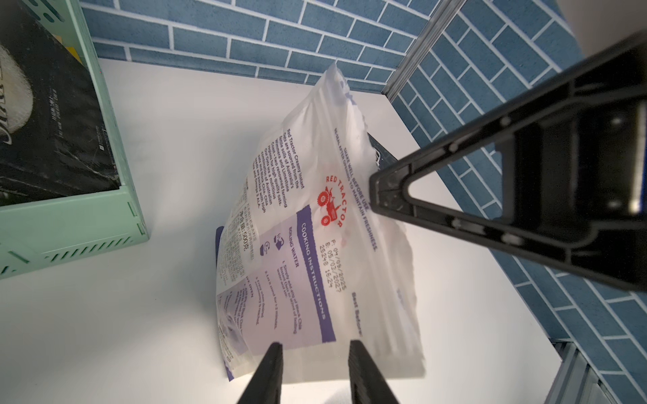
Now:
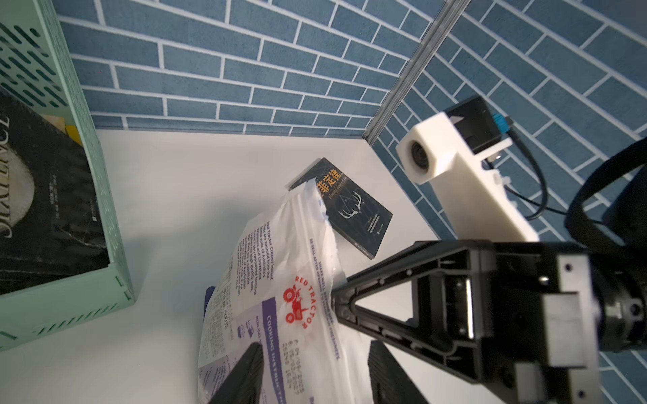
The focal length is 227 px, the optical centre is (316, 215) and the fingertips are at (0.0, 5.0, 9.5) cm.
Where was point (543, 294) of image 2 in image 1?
out of view
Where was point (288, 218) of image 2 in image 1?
[312, 119]
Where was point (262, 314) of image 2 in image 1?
[296, 223]
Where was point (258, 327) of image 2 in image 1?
[291, 236]
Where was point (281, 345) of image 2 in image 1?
[318, 248]
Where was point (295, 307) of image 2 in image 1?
[329, 208]
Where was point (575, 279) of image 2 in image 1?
out of view
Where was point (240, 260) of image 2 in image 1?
[259, 177]
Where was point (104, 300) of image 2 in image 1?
[117, 231]
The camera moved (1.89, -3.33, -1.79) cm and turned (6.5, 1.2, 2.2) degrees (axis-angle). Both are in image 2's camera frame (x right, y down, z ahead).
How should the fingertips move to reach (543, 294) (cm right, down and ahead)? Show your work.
In image 1: out of view, so can't triangulate
Depth ≈ 9.1 cm
Right of the camera ≈ 9.1 cm
Down from the camera ≈ 2.9 cm
Offset = (right, down, depth) - fingertips = (9.1, 2.9, 9.1) - (0.0, 5.0, 9.5) = (9.1, -2.1, -0.4) cm
Between the fingers? no
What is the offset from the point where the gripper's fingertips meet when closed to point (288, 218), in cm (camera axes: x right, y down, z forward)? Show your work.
In image 1: (312, 119)
Lens distortion: small, but non-square pixels can throw off triangulation
Depth ≈ 15.0 cm
Right of the camera = (x - centre x) × depth / focal length = (288 - 316) × 15.0 / 227 = -1.9 cm
Down from the camera = (y - centre y) × depth / focal length = (218 - 215) × 15.0 / 227 = 0.2 cm
Offset = (right, down, depth) - fingertips = (-1.9, 0.2, 15.0) - (0.0, 5.0, 9.5) = (-1.9, -4.8, 5.5) cm
Between the fingers? no
